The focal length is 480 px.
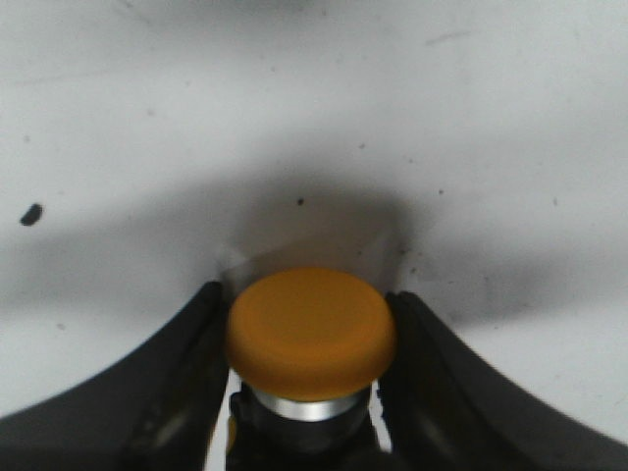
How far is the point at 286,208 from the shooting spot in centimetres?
11.1

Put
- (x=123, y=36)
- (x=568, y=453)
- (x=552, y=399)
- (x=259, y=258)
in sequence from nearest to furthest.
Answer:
(x=568, y=453)
(x=123, y=36)
(x=259, y=258)
(x=552, y=399)

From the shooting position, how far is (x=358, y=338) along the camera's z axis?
0.312 ft

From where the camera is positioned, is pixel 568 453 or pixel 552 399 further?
pixel 552 399

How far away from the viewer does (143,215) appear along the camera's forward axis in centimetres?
10.9

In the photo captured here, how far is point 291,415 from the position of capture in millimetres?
97

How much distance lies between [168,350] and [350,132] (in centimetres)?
5.7

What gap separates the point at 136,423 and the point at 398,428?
0.055m

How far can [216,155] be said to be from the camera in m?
0.104

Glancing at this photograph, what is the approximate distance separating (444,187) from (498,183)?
13 millimetres

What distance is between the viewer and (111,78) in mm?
96

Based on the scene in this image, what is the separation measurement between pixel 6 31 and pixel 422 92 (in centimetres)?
8.2

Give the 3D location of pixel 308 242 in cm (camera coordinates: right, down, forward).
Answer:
(-0.1, 0.7, 11.5)

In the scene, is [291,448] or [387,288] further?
[387,288]

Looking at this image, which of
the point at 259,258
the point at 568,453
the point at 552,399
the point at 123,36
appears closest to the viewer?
the point at 568,453

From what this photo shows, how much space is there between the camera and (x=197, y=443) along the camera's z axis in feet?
0.297

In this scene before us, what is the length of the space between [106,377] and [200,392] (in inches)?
0.76

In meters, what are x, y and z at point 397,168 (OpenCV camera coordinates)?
(0.019, -0.010, 0.109)

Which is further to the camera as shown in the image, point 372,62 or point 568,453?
point 372,62

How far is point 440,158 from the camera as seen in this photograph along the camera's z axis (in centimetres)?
10.8

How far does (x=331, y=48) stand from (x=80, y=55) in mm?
49

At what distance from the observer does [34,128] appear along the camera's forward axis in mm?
99

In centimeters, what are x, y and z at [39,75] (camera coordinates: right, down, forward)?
(-5.4, -2.7, 9.5)
